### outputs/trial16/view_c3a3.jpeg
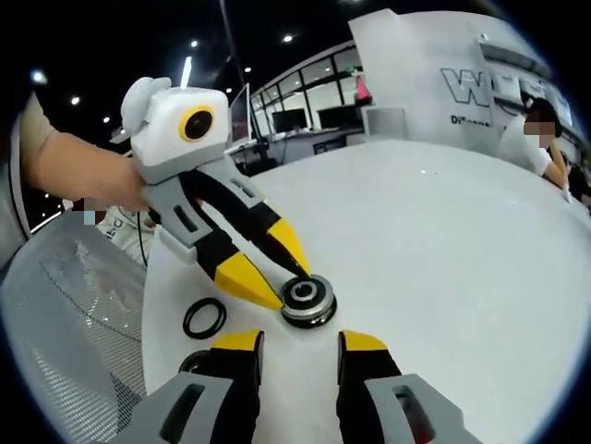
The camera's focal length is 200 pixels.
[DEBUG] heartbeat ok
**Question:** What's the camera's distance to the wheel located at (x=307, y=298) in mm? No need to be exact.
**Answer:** About 132 mm from the camera.

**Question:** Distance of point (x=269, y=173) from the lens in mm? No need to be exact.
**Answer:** Its depth is about 613 mm.

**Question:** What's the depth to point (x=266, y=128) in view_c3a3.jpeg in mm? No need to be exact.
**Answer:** It's about 4053 mm away.

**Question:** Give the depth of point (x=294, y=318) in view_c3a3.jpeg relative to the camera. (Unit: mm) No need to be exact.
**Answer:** That's 128 mm.

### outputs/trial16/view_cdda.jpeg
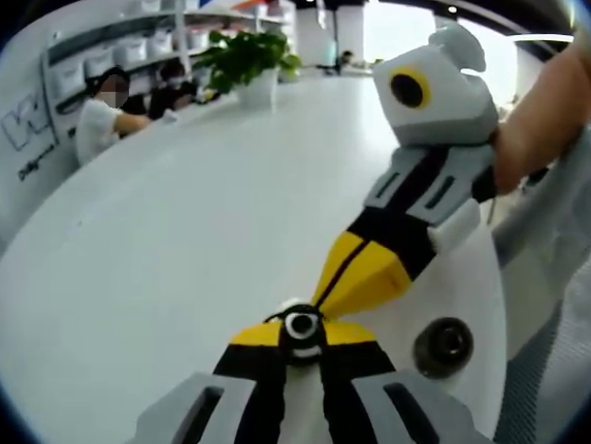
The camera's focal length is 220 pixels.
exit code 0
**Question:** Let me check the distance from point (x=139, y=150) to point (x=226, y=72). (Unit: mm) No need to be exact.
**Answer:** It comes to 362 mm.

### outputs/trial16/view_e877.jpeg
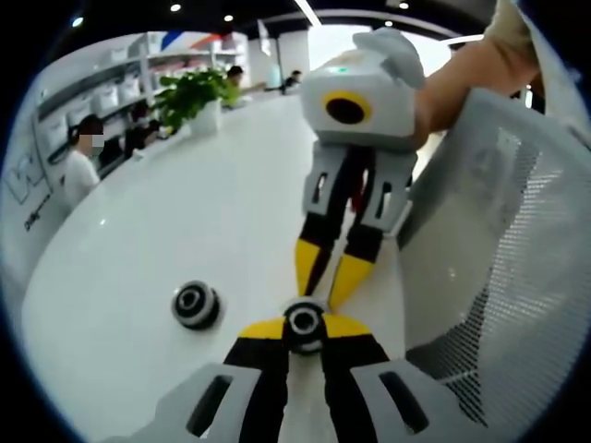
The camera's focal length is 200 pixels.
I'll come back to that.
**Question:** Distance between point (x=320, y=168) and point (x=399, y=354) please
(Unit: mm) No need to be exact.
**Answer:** I'd say 154 mm.

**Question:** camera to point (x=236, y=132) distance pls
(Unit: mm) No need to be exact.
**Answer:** It's roughly 592 mm from the lens.

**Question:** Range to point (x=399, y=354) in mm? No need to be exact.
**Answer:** I'd estimate 110 mm.

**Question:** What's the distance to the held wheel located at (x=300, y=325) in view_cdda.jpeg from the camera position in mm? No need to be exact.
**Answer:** The depth is 125 mm.

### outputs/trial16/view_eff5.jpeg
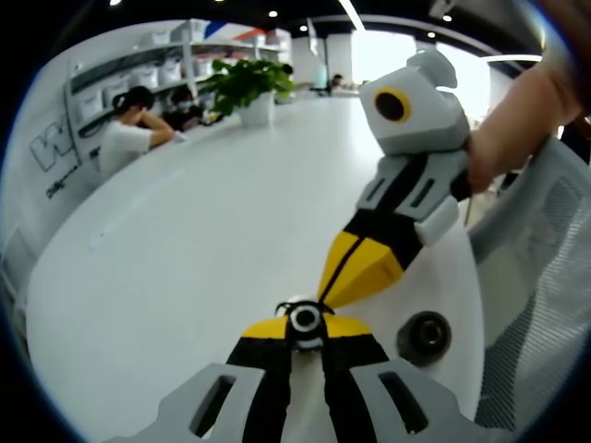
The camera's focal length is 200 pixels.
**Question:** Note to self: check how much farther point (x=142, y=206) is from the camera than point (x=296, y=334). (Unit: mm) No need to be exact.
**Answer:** 193 mm farther.

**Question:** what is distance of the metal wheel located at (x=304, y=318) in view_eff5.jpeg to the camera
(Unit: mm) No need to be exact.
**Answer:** Depth: 123 mm.

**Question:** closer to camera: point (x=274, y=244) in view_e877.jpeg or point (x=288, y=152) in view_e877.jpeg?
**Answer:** I'd say point (x=274, y=244) in view_e877.jpeg.

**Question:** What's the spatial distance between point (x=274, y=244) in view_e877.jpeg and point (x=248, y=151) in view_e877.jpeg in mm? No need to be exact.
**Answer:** Somewhere around 301 mm.

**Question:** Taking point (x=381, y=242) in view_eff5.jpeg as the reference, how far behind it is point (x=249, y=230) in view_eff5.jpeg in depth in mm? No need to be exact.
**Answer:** About 121 mm further away.

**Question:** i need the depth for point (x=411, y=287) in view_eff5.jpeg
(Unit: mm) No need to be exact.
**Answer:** Depth: 151 mm.

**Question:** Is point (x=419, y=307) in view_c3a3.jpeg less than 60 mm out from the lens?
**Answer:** No

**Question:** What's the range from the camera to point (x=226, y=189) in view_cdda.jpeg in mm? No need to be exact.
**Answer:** Close to 280 mm.

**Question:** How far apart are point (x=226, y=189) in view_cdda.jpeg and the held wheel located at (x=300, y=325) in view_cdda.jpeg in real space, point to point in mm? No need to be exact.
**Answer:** It comes to 210 mm.

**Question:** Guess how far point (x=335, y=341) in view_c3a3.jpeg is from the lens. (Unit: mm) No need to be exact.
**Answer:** Looks like 118 mm.

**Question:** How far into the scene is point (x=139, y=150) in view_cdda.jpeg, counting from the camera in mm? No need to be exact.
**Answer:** That's 497 mm.

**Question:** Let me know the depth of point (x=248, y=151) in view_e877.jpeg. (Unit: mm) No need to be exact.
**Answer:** 416 mm or so.

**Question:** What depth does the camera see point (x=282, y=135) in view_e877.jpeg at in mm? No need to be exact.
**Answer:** 488 mm from the camera.

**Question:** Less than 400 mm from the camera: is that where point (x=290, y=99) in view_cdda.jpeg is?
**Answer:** No

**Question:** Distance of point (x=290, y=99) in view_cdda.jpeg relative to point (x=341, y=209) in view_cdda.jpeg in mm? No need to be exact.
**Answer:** About 656 mm.

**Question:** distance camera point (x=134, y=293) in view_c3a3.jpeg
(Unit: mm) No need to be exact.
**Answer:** I'd say 206 mm.

